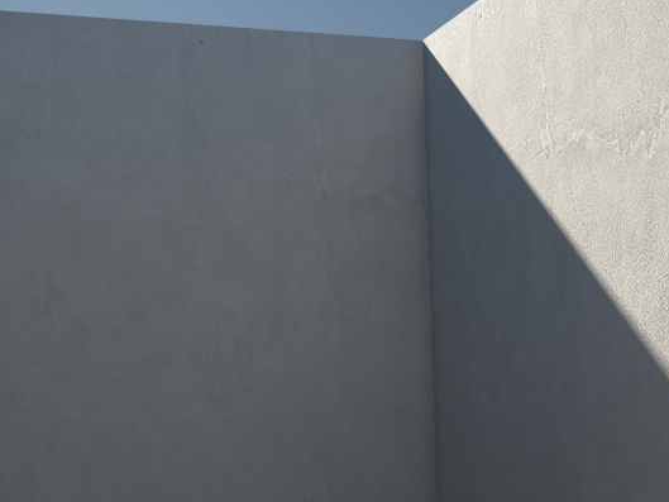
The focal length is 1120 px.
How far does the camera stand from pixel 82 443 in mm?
5239

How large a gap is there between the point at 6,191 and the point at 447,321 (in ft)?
7.20

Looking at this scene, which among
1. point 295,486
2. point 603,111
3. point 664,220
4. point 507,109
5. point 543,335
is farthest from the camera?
point 295,486

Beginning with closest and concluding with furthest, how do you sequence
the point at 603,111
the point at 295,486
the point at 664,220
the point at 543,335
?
1. the point at 664,220
2. the point at 603,111
3. the point at 543,335
4. the point at 295,486

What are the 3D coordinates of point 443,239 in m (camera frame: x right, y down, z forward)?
(0.55, -0.06, 5.69)

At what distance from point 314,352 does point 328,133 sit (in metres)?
1.11

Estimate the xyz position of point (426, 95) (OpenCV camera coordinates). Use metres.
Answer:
(0.48, -0.80, 5.90)

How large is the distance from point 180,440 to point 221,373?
1.25 feet

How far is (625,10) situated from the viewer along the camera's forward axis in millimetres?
4115

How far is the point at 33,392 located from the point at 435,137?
7.71 feet

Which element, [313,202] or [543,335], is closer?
[543,335]

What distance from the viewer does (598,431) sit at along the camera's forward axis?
423 cm

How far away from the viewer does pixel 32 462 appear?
16.9 feet

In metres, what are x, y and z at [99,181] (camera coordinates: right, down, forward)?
(-1.11, -0.32, 5.39)

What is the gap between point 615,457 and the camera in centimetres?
412

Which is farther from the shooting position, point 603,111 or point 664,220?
point 603,111

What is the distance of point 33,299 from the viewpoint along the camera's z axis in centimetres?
524

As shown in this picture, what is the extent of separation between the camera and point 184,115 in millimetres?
5540

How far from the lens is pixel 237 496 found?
543 cm

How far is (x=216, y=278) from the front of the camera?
18.1 ft

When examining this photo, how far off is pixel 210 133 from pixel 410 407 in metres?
1.71

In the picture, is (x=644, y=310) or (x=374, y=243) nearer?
(x=644, y=310)

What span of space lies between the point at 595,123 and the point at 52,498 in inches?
116
